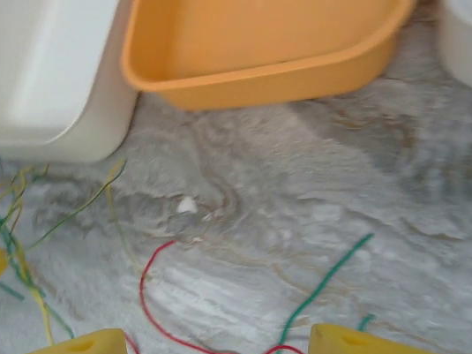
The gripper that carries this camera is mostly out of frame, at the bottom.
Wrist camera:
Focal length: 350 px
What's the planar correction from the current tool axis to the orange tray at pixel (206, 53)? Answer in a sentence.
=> Aligning the claw with the orange tray at pixel (206, 53) in the end effector's frame takes 0.008 m left and 0.069 m up.
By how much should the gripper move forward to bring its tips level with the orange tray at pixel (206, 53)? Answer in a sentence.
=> Only counting the approach direction, the orange tray at pixel (206, 53) is forward of the fingertip plane by 0.343 m.
